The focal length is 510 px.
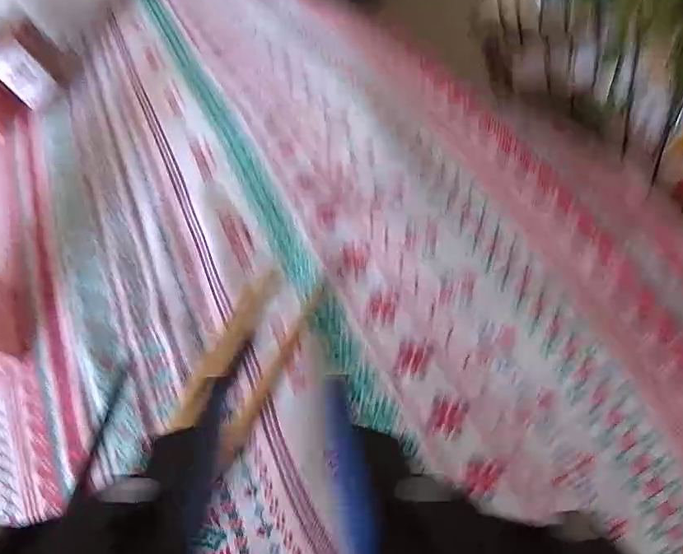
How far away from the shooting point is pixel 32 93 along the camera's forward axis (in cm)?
35.8

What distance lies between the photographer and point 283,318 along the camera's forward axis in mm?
235

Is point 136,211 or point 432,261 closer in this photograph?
point 432,261

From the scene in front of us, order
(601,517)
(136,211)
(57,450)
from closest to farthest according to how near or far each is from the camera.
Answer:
(601,517) → (57,450) → (136,211)

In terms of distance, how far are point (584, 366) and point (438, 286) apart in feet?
0.234

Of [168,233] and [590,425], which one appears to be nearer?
[590,425]

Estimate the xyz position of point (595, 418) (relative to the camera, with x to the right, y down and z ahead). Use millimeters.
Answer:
(99, 54, 173)

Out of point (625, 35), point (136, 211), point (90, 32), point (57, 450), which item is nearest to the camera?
point (625, 35)

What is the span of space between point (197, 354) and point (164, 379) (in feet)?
0.074

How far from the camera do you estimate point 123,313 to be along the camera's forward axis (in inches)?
10.54

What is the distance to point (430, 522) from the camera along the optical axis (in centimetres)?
7.6

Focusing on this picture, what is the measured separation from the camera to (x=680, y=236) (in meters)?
0.189

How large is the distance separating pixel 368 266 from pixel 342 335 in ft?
0.111

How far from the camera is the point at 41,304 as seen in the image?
0.293m

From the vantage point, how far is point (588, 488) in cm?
16.3

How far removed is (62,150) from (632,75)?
40.4 cm

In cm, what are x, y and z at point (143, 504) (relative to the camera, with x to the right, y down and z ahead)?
(-3.4, 4.0, 7.8)

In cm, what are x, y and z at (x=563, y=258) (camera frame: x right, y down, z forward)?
(9.5, -0.8, 20.1)

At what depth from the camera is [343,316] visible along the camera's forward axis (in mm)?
225

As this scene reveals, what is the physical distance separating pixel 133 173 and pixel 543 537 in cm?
31.6

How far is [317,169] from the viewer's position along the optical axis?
265 millimetres

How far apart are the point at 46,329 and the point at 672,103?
38.4 cm

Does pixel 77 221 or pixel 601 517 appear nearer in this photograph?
pixel 601 517
